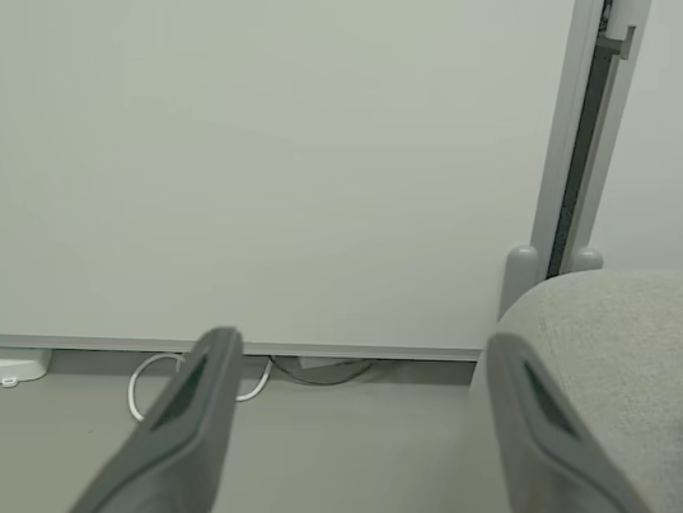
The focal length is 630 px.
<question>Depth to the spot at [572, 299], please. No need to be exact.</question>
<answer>~0.47 meters</answer>
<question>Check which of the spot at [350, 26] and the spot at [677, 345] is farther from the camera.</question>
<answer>The spot at [350, 26]</answer>
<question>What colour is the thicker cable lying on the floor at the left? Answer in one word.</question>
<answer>White</answer>
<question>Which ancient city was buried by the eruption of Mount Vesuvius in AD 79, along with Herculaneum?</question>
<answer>Pompeii</answer>
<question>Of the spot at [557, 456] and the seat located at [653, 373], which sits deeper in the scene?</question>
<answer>The seat located at [653, 373]</answer>
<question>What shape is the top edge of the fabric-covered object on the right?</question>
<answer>It is rounded, curving down at its left side.</answer>
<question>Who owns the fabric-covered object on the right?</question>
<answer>Can't tell from the photo.</answer>
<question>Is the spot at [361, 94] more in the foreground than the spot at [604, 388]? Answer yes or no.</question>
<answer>No</answer>
